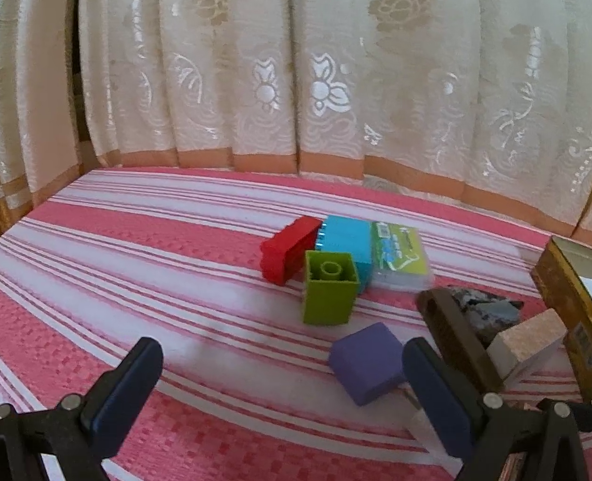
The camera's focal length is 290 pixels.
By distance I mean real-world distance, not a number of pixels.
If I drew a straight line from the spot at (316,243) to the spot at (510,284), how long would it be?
214 mm
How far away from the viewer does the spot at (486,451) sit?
44 mm
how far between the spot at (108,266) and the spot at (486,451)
284 mm
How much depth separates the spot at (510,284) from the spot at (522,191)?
101 mm
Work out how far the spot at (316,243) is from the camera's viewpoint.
242 mm
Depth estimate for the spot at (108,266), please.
223 mm
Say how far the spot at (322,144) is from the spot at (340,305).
253 mm
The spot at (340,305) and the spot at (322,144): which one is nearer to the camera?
the spot at (340,305)
